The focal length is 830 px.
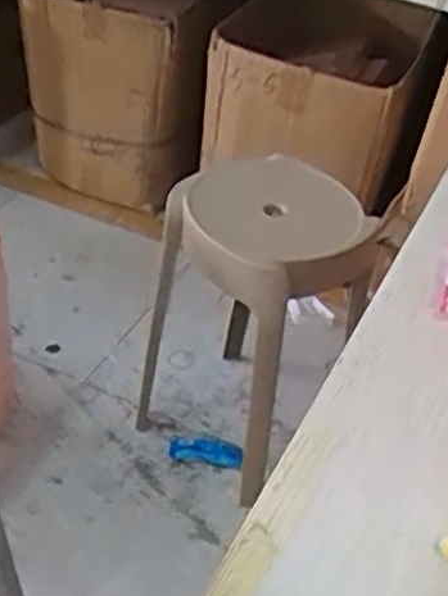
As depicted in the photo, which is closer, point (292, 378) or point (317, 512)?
point (317, 512)

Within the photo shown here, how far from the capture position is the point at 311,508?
41.2 centimetres

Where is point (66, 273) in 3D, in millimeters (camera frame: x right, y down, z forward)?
(-348, -52, 1851)

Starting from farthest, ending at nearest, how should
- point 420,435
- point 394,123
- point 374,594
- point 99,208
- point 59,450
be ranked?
point 99,208 > point 394,123 > point 59,450 > point 420,435 > point 374,594

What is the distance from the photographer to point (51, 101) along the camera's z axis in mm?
2100

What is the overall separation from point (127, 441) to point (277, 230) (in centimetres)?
50.0

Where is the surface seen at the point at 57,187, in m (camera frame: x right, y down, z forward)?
(-0.435, -0.284, 2.215)

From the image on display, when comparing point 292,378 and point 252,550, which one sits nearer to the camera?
point 252,550

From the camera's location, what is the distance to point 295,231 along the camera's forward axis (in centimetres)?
118.9

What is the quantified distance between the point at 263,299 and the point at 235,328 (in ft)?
1.844

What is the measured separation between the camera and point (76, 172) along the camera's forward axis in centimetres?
214.4

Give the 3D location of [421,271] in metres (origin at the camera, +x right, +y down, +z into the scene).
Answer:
(0.134, -0.018, 0.575)

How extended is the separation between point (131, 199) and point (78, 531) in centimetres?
98.4

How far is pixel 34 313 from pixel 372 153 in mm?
767

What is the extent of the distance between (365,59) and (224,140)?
0.627 meters

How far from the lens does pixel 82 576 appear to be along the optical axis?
1245mm

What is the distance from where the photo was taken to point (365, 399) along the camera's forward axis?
47.6cm

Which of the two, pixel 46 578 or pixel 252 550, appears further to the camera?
pixel 46 578

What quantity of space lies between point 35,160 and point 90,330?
0.696 m

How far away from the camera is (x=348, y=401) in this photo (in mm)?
472

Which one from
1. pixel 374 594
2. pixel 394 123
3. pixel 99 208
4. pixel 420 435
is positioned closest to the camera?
pixel 374 594

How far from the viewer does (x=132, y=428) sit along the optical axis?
1492mm

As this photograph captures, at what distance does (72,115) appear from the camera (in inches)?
82.36
